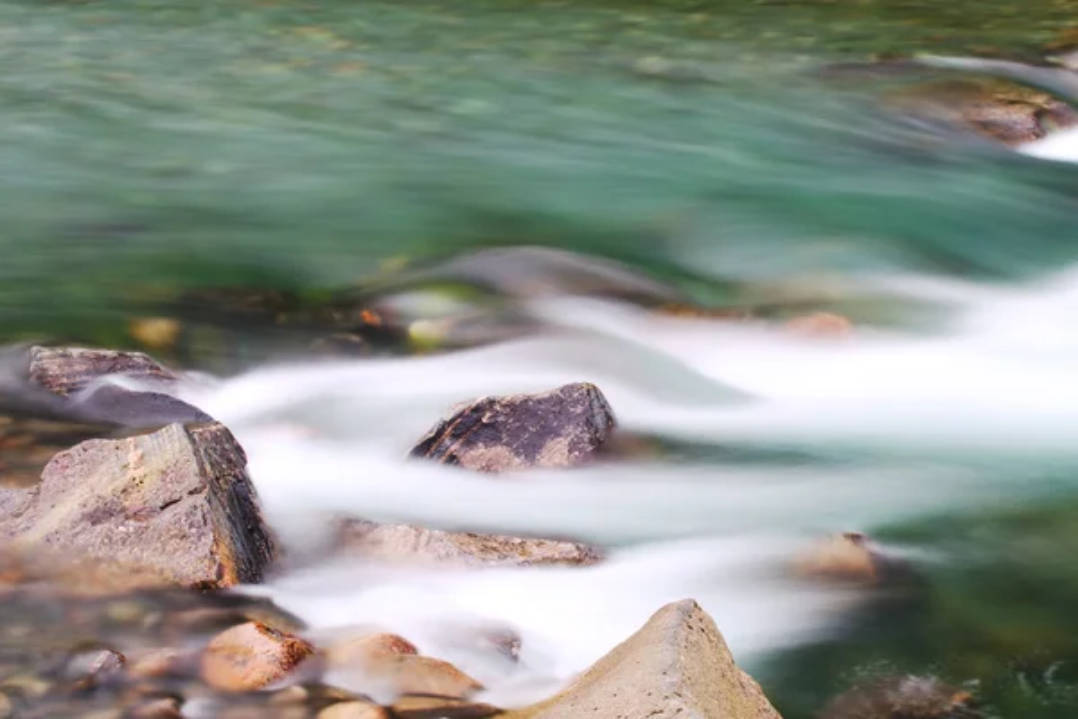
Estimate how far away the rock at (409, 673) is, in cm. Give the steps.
Edge pixels: (358, 674), (477, 681)
Physical span ≈ 26.8 cm
Span in the image = √((477 - 358)² + (681 - 674)²) = 119 px
Focal length ≈ 1510 px
Depth = focal length · physical span / span in the image = 1510 · 26.8 / 119 = 340.1 cm
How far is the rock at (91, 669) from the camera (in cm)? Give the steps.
Edge pixels: (67, 677), (125, 656)
Physical span ≈ 13.7 cm
Span in the image = √((125 - 67)² + (677 - 656)²) = 62 px
Depth = focal length · physical span / span in the image = 1510 · 13.7 / 62 = 333.7 cm
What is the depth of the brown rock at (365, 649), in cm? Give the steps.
Edge pixels: (325, 656), (412, 644)
Physical span ≈ 20.4 cm
Span in the image = √((412 - 325)² + (656 - 644)²) = 88 px
Depth = focal length · physical span / span in the image = 1510 · 20.4 / 88 = 350.0 cm
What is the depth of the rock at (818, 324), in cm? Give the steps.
Edge pixels: (784, 324), (851, 324)
Physical span ≈ 28.3 cm
Span in the image = 851 - 784 = 67 px
Depth = focal length · physical span / span in the image = 1510 · 28.3 / 67 = 637.8 cm
